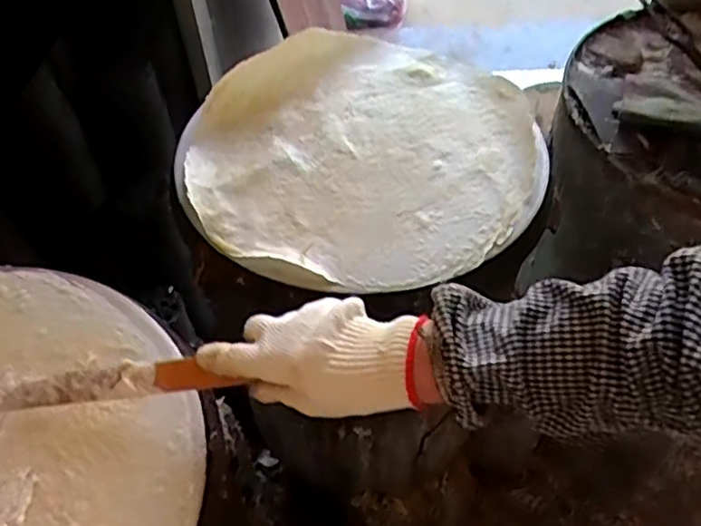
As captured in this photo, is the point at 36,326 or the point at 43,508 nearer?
the point at 43,508

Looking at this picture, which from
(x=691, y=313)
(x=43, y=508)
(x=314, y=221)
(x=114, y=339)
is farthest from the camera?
(x=314, y=221)

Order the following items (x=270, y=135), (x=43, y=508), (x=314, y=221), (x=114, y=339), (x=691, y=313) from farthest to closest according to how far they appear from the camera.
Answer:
(x=270, y=135) > (x=314, y=221) > (x=114, y=339) > (x=43, y=508) > (x=691, y=313)

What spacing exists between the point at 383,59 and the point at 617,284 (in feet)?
1.852

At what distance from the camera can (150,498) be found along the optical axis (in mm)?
492

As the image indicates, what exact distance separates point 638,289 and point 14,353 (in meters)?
0.489

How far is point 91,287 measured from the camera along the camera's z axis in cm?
60.5

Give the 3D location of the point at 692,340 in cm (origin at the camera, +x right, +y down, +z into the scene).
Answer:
(17.9, 4.0, 34.4)

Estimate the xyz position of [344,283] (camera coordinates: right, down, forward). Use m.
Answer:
(-0.005, 0.018, 0.597)

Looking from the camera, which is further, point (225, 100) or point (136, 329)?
point (225, 100)

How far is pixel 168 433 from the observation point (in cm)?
52.5

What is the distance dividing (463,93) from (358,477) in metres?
0.559

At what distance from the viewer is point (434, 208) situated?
654 millimetres

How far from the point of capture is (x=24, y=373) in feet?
1.754

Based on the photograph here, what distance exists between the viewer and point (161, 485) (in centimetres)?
49.7

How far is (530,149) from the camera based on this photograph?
697mm

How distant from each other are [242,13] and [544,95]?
960mm

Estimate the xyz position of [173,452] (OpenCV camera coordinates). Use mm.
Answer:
(-139, 148, 516)

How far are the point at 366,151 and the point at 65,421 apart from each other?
397mm

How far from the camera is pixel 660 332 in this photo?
1.174 ft

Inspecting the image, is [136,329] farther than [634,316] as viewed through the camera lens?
Yes

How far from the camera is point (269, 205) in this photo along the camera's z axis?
2.194 ft

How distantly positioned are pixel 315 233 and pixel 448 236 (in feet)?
0.419
